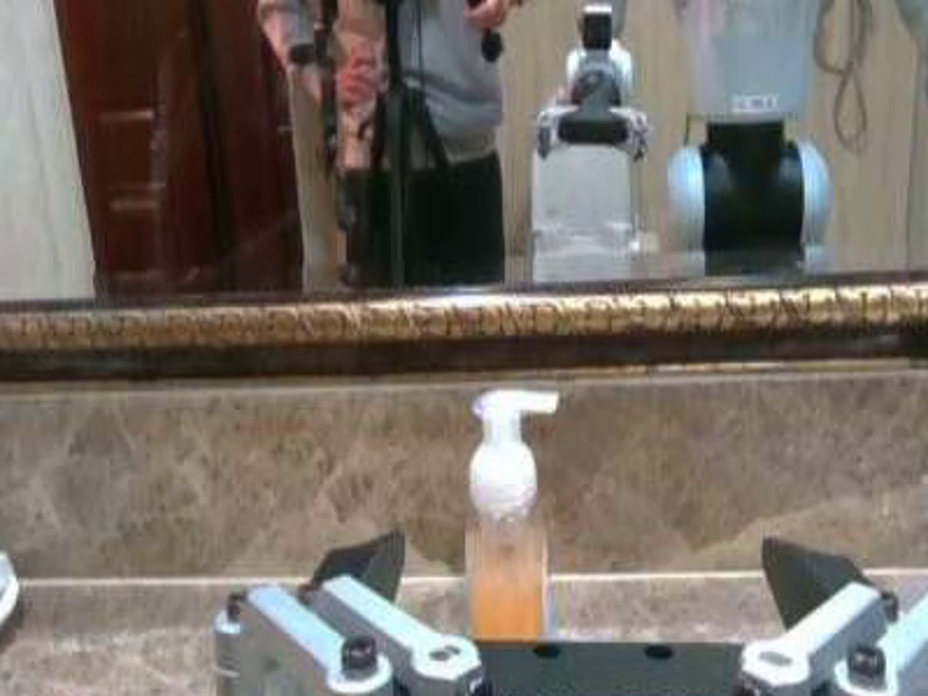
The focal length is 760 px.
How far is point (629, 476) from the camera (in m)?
0.543
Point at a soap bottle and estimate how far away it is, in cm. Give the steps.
Pixel: (503, 536)
Opposite edges: (471, 515), (543, 517)
Size in the image = sqrt((543 - 471)^2 + (517 - 515)^2) = 72 px
Actual size ≈ 4.2 cm
Distance from the camera = focal length * actual size / size in the image = 760 * 4.2 / 72 = 44.3 cm
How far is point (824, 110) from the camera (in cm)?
234.0
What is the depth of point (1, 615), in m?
0.538
